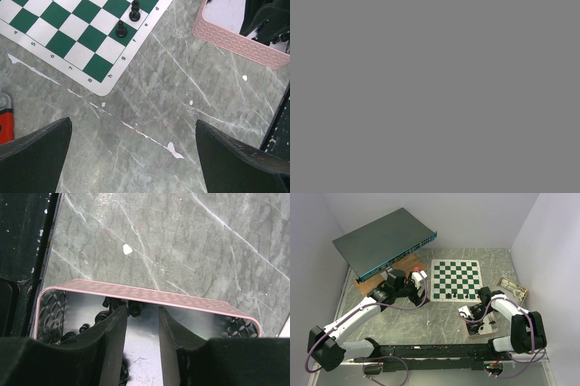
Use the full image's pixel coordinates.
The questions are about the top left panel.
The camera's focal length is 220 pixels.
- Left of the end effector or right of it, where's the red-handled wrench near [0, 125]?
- Left, that's it.
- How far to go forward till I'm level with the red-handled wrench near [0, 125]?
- Still 8.5 cm.
